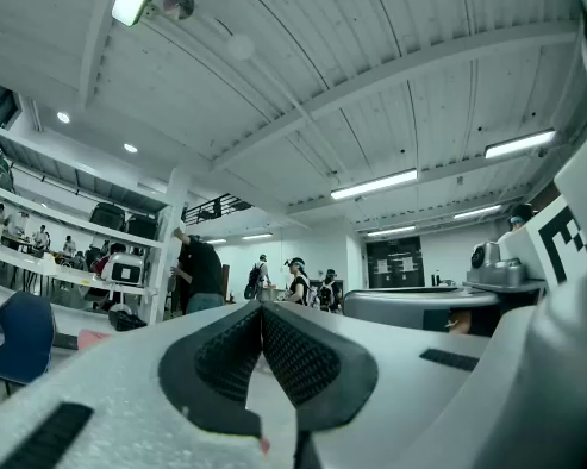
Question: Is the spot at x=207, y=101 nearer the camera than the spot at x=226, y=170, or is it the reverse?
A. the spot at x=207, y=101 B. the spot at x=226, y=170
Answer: A

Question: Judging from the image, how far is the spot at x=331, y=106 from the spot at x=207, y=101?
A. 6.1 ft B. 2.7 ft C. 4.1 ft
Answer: C

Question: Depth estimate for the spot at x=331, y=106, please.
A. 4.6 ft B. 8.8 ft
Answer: A

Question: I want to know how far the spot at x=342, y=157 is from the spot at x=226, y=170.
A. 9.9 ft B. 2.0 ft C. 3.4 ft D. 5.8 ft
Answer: D

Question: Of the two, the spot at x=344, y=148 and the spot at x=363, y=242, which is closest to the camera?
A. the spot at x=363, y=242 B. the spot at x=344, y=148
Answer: B

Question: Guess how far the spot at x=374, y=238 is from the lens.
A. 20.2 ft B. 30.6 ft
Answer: A

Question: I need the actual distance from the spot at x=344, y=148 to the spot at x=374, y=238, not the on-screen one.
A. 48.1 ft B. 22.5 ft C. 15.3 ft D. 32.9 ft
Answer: C

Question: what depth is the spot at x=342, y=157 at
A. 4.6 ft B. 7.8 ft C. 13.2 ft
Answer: B

